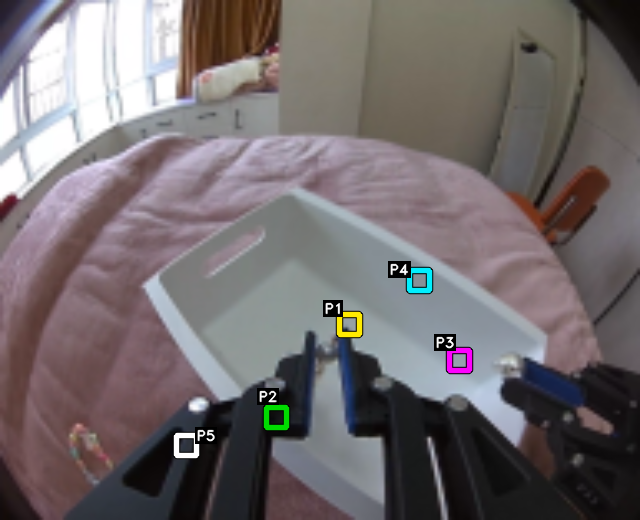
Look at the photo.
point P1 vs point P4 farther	point P1
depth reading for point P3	8.3 inches
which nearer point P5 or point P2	point P5
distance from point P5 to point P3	9.5 inches
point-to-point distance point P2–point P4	6.5 inches
